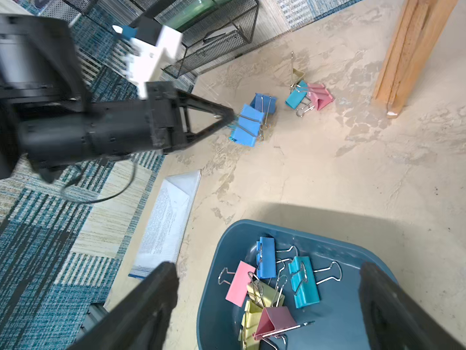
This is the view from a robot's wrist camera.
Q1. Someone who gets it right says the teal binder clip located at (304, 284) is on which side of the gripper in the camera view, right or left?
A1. Right

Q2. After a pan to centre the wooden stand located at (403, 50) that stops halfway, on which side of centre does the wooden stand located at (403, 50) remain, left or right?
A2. Right

